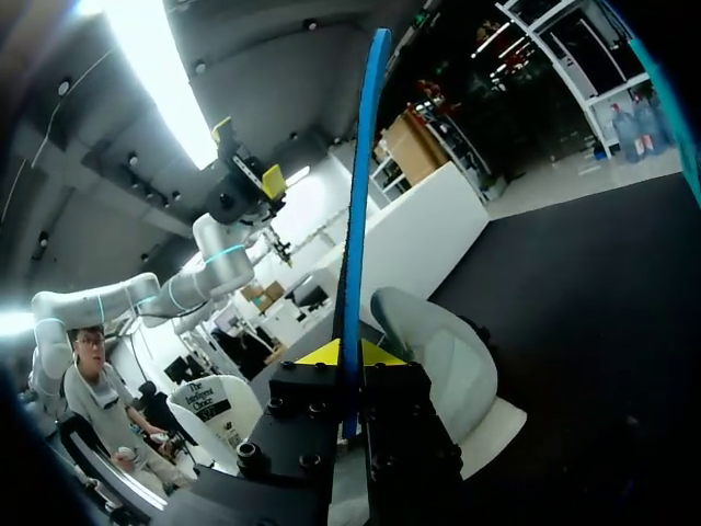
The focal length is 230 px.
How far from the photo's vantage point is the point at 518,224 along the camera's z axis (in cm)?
30.9

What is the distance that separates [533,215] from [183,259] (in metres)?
5.609

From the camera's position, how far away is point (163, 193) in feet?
9.238

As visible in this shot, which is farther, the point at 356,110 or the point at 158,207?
the point at 356,110

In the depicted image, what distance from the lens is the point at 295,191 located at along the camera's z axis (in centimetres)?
483.5

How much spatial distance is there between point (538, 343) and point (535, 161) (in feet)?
12.914

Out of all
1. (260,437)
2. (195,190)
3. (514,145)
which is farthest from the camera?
(195,190)

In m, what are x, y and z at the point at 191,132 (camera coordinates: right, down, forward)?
(-1.408, -1.106, 1.439)

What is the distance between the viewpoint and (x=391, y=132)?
3194 mm

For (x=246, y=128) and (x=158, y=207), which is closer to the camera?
(x=158, y=207)

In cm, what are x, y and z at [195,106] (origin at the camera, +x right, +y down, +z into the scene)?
(-124.3, -120.4, 122.6)

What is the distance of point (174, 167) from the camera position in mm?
2574

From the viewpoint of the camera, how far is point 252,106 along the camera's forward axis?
2.837 metres

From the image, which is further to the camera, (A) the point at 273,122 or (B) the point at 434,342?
(A) the point at 273,122

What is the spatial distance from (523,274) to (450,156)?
3293 millimetres

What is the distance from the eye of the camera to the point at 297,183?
485.9 centimetres

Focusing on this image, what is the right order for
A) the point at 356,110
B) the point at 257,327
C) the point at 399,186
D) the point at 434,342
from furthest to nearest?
the point at 399,186 > the point at 257,327 > the point at 356,110 > the point at 434,342

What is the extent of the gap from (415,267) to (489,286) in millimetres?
118

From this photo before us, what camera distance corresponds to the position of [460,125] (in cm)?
269.3

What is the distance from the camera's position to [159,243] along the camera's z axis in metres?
3.822

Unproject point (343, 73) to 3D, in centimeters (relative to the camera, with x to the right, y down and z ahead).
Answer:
(-15.4, -322.8, 311.7)

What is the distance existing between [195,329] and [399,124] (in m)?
3.554

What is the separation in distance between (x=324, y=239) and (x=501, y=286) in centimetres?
401.5
